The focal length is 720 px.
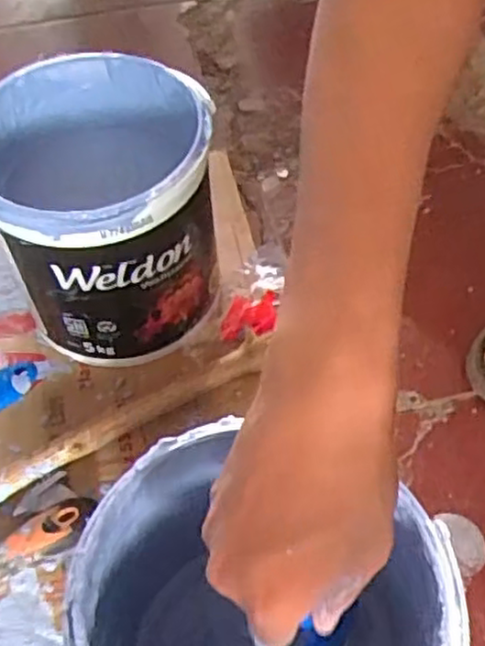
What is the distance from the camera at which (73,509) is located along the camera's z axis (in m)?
0.528

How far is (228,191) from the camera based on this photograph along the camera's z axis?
75.7 cm

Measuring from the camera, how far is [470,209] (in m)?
0.739

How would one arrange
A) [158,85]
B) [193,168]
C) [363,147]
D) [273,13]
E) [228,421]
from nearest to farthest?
[363,147], [228,421], [193,168], [158,85], [273,13]

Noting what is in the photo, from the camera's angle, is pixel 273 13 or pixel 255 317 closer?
pixel 255 317

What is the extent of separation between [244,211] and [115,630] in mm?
431

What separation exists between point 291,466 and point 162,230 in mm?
285

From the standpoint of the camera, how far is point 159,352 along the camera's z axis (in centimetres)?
62.4

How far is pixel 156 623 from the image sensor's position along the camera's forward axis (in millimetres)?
504

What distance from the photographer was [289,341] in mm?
274

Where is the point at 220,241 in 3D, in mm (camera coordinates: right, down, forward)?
(-23, -84, 742)

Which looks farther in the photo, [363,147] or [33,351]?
[33,351]

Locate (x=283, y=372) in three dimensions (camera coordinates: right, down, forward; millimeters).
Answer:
(16, 19, 275)

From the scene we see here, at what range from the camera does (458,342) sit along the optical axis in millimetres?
653

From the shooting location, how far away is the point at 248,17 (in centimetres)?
97.6

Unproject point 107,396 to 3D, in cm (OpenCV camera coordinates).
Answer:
(-11.7, 6.4, 62.4)

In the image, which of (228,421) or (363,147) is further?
(228,421)

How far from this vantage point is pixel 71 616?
1.071ft

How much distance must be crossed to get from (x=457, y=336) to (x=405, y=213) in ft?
1.303

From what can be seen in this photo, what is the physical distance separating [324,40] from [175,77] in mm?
275

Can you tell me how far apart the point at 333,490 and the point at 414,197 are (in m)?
0.120

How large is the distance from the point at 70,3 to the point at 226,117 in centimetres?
40.5

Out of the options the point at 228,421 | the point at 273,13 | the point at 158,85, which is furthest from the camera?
the point at 273,13
